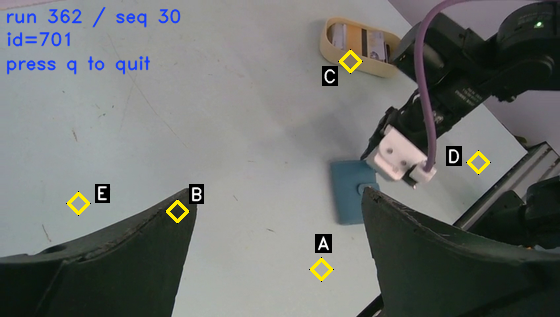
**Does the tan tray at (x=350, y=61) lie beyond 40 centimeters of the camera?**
yep

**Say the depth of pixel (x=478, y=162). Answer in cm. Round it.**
approx. 59 centimeters

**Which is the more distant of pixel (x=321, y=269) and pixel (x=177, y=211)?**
pixel (x=321, y=269)

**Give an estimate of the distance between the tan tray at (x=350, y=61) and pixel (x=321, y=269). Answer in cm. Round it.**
approx. 41 centimeters

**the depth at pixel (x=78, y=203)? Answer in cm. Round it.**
approx. 38 centimeters

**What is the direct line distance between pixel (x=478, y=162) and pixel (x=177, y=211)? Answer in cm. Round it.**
approx. 65 centimeters

